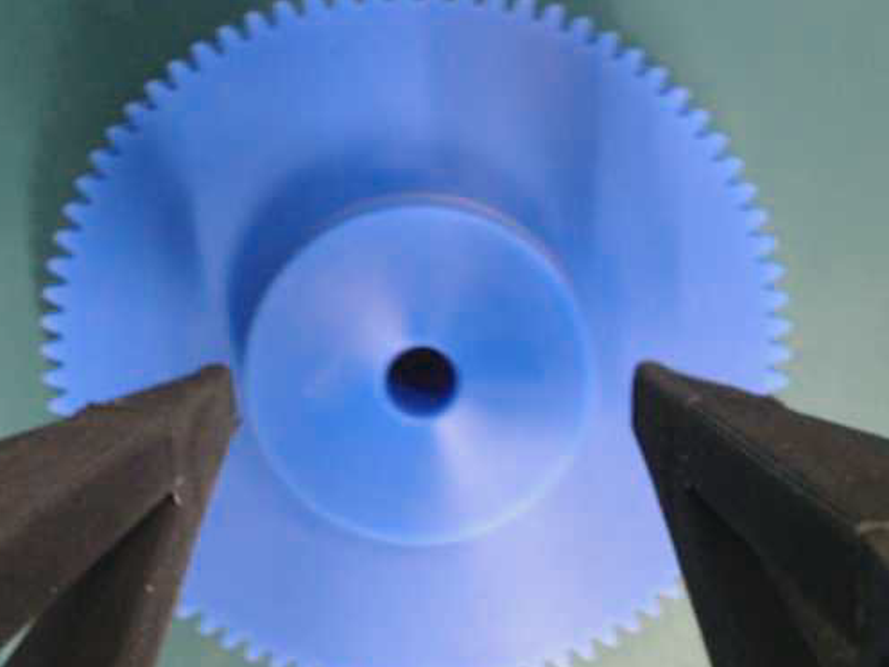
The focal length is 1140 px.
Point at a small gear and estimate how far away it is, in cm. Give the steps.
Location: (416, 361)
Edge pixels: (232, 28), (615, 631)
Apparent size = sqrt((615 - 232)^2 + (631 - 28)^2) = 714 px
True size ≈ 13.4 cm
Distance = focal length * true size / apparent size = 1140 * 13.4 / 714 = 21.4 cm
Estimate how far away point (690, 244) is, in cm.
20.6
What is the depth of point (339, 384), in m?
0.199
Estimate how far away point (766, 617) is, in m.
0.132
